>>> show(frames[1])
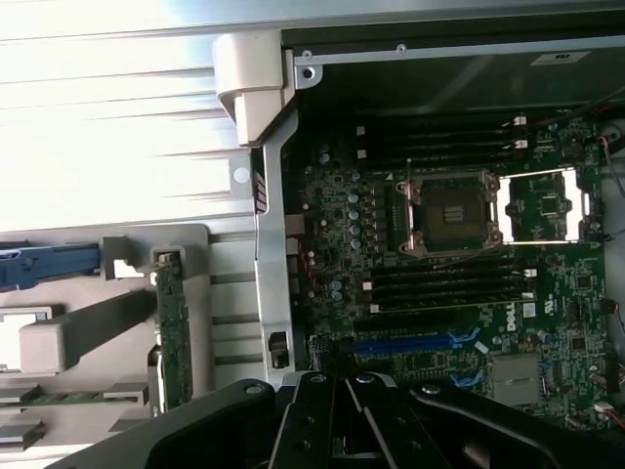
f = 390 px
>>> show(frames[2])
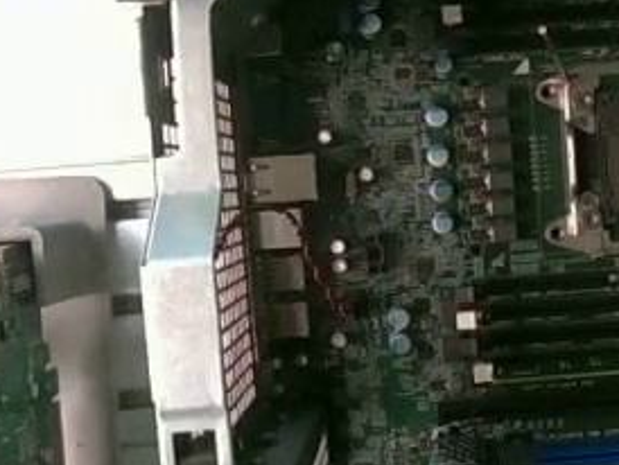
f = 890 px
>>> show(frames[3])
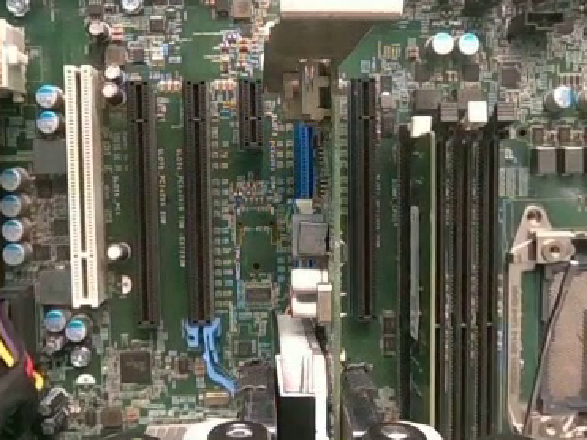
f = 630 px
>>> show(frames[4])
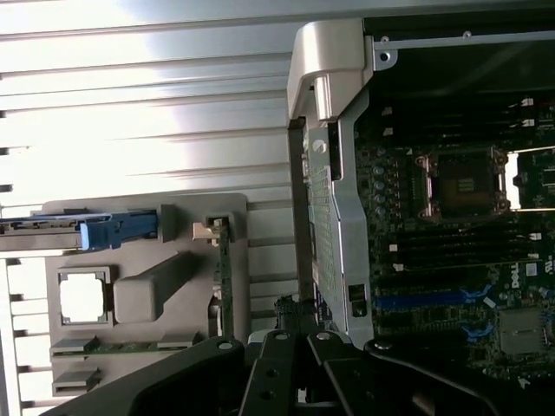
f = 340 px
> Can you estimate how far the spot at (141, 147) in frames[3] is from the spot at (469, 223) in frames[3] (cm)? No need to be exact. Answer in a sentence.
It comes to 13 cm.
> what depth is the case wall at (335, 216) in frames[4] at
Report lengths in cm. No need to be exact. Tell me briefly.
Around 21 cm.
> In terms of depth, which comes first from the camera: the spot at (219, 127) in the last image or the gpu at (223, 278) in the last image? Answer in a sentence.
Pretty sure it's the gpu at (223, 278) in the last image.
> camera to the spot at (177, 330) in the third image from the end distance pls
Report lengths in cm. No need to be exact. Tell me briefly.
21 cm.
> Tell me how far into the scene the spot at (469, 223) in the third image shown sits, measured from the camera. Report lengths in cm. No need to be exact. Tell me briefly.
Roughly 24 cm from the viewpoint.
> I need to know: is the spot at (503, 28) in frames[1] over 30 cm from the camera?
no
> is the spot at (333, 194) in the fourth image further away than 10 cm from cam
yes
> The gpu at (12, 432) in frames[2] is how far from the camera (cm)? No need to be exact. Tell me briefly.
Estimated at 33 cm.
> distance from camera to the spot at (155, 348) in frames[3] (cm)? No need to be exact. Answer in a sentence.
Its depth is about 24 cm.
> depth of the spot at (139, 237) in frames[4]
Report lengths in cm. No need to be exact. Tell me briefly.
Roughly 29 cm from the viewpoint.
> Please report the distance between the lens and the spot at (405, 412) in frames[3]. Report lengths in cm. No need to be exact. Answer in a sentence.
It's about 25 cm away.
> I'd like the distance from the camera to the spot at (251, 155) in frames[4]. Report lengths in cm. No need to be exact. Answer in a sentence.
Its depth is about 37 cm.
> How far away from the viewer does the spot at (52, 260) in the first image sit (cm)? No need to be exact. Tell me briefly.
Looks like 27 cm.
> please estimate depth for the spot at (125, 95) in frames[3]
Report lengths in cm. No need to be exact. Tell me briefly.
Around 23 cm.
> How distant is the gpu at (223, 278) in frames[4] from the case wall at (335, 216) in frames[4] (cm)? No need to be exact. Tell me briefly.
roughly 13 cm
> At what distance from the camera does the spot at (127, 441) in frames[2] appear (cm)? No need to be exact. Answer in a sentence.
The camera is 39 cm from the spot at (127, 441) in frames[2].
